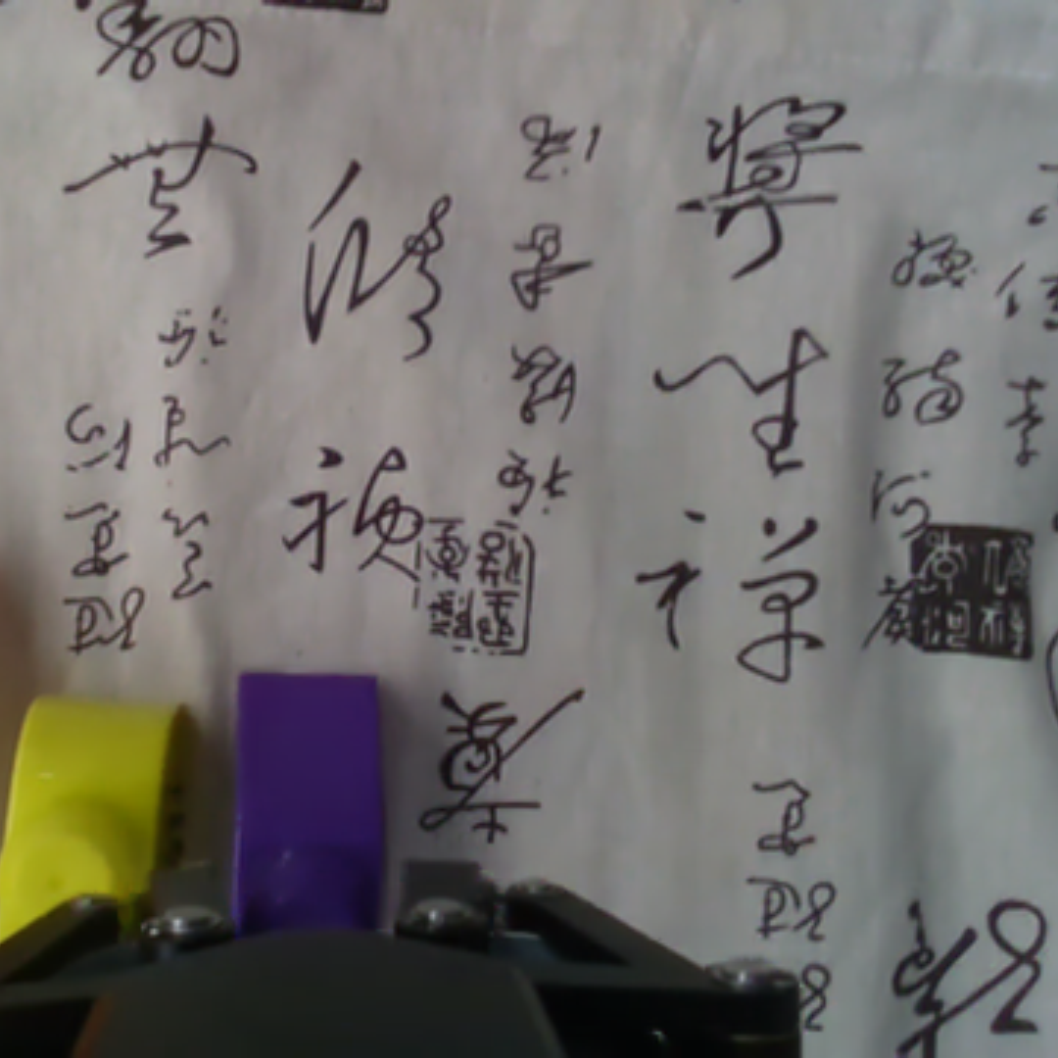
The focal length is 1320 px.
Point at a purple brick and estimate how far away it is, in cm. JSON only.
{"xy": [312, 850], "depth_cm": 26.8}
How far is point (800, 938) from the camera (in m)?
0.31
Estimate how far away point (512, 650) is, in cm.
31.5
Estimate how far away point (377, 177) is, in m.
0.32
